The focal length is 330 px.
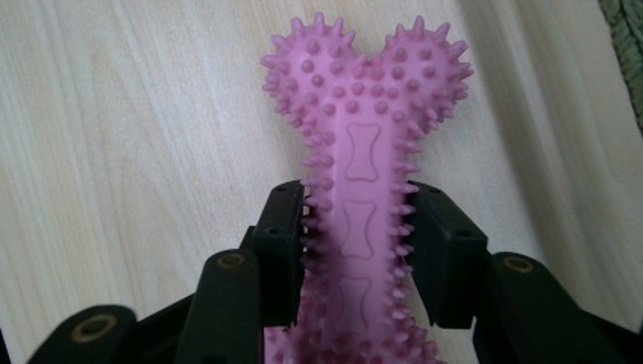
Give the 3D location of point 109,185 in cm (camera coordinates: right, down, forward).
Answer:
(-8.0, 0.2, 12.4)

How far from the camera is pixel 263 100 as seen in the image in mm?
120

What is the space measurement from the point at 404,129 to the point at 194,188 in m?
0.083

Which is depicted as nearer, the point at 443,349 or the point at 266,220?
the point at 266,220

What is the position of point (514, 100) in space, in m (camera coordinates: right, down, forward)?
(0.068, -0.028, 0.114)

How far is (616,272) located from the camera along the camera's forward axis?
0.113 metres

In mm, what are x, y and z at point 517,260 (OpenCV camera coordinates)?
(39, 16, 66)

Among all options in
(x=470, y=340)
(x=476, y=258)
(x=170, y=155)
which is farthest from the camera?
(x=170, y=155)

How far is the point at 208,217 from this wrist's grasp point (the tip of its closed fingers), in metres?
0.052

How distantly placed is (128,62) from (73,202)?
0.188 ft

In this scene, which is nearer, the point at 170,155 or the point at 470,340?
the point at 470,340

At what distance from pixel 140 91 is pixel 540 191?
0.149 m

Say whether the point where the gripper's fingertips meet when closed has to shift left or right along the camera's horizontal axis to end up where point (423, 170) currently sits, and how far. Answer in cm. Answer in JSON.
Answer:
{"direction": "right", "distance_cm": 2.8}

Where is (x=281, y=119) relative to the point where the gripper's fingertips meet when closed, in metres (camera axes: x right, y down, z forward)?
(-0.023, -0.029, 0.008)

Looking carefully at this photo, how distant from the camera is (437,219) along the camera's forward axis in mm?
74

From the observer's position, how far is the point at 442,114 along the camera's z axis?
0.077 m

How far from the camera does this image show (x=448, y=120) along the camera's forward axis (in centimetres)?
11.6

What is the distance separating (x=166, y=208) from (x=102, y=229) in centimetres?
2.7

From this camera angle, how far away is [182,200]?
0.123 meters

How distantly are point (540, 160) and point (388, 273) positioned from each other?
7.8 centimetres

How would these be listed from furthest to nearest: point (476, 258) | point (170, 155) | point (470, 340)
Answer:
point (170, 155), point (470, 340), point (476, 258)

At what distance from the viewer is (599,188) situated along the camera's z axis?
113mm

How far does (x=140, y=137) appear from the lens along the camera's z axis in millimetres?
123

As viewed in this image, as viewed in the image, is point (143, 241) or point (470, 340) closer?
point (470, 340)

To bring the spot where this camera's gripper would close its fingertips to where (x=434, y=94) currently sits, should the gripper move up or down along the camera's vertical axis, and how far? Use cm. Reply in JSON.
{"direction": "up", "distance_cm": 2.6}

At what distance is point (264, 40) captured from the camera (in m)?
0.120

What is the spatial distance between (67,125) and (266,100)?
0.254 ft
